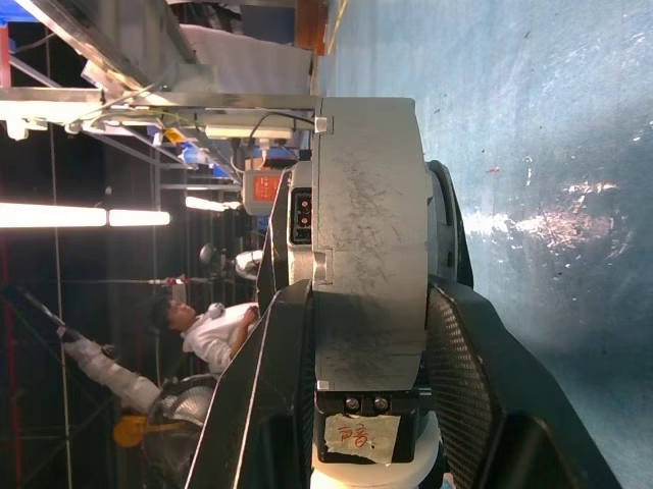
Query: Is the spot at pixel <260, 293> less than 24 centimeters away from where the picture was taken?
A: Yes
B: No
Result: A
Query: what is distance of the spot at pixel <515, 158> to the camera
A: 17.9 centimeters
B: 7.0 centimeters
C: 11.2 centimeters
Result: A
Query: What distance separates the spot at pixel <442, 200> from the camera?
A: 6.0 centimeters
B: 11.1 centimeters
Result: B
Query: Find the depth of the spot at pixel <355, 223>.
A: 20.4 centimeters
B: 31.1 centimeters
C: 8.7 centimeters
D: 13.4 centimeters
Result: C
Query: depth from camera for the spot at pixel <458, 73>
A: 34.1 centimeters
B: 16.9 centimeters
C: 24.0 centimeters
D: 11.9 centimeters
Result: C
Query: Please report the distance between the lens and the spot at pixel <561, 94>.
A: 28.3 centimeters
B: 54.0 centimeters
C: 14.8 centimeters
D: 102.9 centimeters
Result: C
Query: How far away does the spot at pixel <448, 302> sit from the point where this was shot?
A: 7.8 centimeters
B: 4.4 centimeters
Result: A
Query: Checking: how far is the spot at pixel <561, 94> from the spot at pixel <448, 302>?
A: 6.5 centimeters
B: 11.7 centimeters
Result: B
